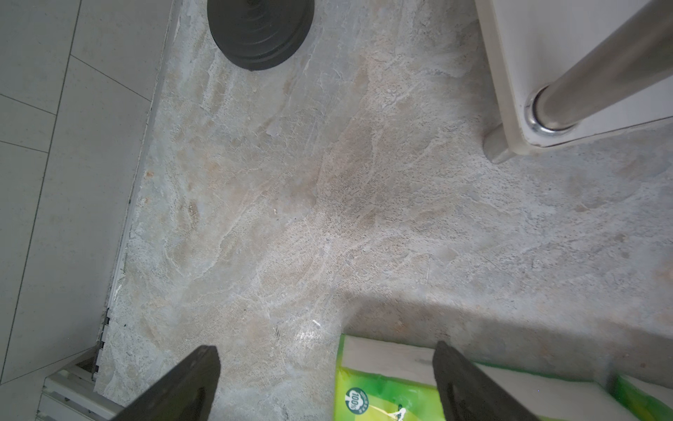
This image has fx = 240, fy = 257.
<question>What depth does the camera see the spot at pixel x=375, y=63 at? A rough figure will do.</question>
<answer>approx. 224 mm</answer>
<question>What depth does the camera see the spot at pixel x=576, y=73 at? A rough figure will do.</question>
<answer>approx. 112 mm</answer>
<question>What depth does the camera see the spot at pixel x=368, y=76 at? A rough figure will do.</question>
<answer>approx. 225 mm</answer>
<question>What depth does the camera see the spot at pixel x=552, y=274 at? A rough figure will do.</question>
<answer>approx. 194 mm</answer>
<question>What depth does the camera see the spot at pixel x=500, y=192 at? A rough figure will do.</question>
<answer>approx. 202 mm</answer>
